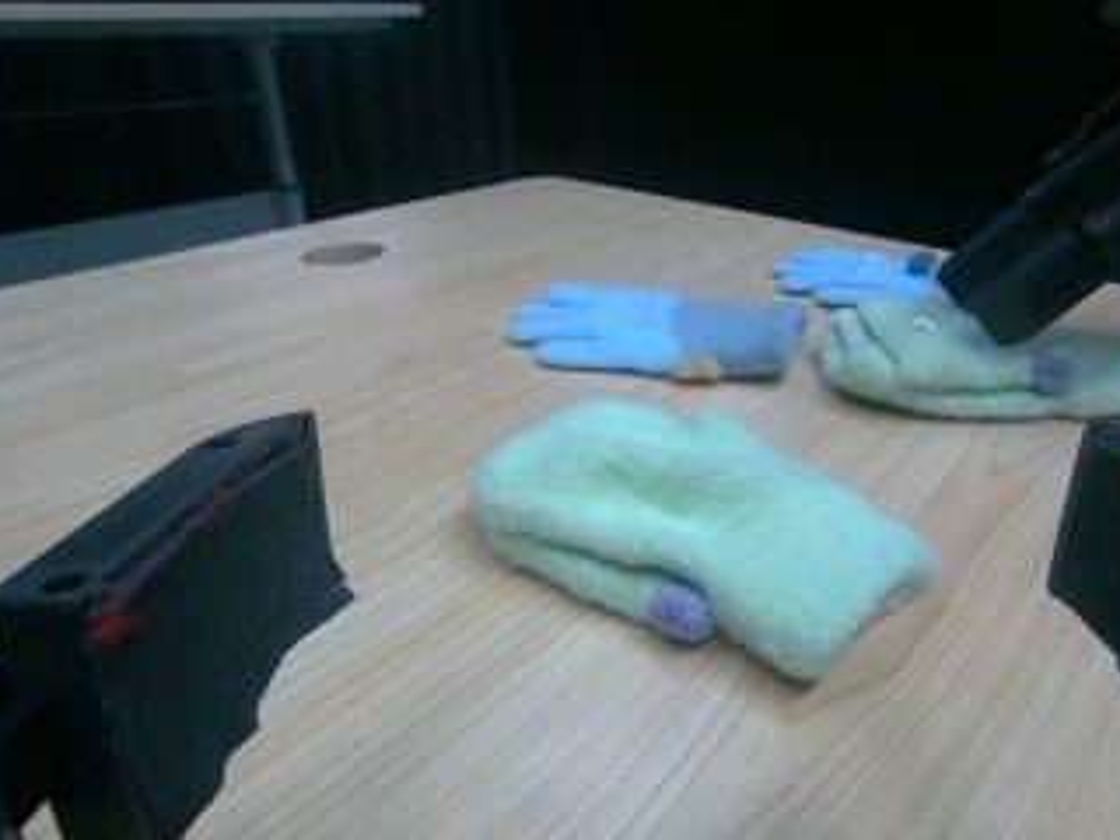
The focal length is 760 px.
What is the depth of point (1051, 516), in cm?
22.2
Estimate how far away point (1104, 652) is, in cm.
17.4
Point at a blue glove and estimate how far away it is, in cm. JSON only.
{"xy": [600, 327], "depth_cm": 33.1}
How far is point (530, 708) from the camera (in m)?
0.162
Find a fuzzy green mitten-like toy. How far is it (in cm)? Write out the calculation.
Position in the image: (642, 502)
Opposite edges: (519, 438), (879, 618)
Size in pixels = √((879 − 519)² + (618 − 438)²) = 402 px
True size ≈ 10.4 cm
Distance = focal length × true size / size in pixels = 760 × 10.4 / 402 = 19.7 cm
